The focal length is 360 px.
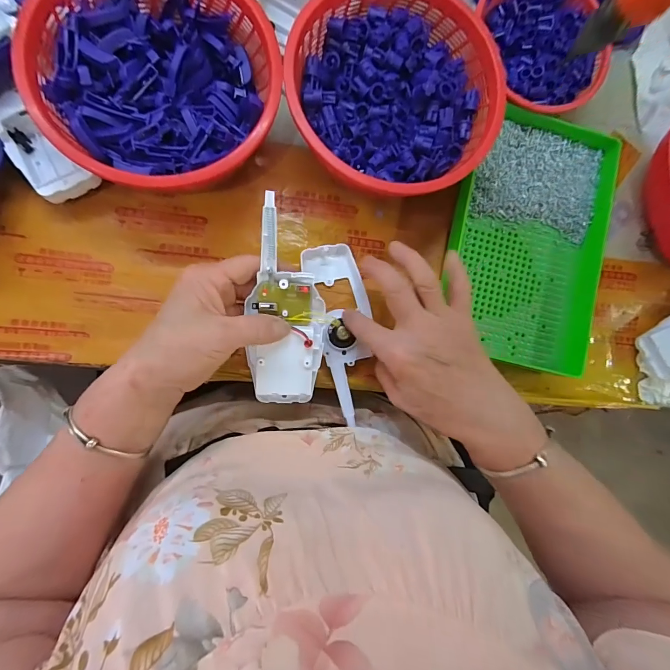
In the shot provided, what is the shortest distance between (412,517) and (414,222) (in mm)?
272

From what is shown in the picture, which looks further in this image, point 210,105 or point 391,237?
point 391,237

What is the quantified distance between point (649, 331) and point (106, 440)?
1.687 ft

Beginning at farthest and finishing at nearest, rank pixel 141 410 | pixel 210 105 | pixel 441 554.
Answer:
pixel 210 105
pixel 141 410
pixel 441 554

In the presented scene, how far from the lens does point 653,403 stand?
39.1 centimetres

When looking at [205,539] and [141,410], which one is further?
[141,410]

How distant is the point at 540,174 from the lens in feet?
1.208

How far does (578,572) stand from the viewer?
0.266 meters

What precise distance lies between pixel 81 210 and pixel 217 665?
1.171 feet

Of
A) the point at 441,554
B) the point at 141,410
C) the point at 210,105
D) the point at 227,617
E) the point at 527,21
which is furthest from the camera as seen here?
the point at 527,21

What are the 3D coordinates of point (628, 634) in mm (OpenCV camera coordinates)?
(166, 170, 206)

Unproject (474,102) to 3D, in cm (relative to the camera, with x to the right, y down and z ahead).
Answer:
(12.3, -20.6, 32.7)

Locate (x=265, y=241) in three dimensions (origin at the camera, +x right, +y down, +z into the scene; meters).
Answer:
(-0.052, -0.070, 0.275)

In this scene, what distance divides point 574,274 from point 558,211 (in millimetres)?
66

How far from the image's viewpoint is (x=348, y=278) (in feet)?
1.177

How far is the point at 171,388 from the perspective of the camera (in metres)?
0.254

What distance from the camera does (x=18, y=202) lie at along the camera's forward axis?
32.1 centimetres

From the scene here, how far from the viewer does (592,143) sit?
0.380 meters

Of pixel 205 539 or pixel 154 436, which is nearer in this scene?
pixel 205 539

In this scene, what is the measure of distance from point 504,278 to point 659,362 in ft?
0.608

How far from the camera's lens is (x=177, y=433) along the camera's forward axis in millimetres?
338

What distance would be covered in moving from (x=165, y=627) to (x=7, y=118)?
38.8 cm

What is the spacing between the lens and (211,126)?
29.7 centimetres
